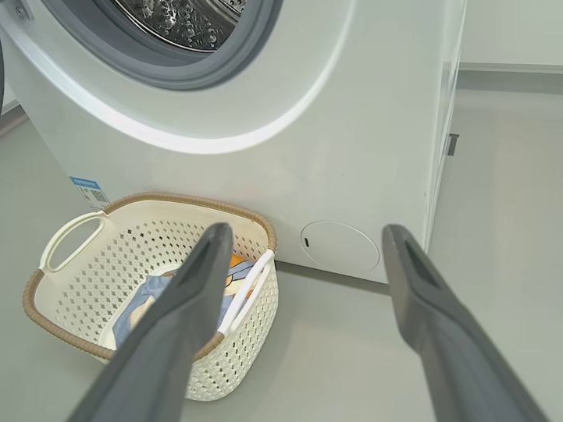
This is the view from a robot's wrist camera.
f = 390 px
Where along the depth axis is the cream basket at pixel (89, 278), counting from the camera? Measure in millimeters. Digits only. 540
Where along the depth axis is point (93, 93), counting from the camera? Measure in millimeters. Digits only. 512
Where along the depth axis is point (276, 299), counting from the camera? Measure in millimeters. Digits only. 496
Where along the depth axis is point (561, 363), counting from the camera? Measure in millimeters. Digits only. 424
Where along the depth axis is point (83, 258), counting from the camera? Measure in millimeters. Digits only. 529
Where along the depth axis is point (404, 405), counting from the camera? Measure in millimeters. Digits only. 423
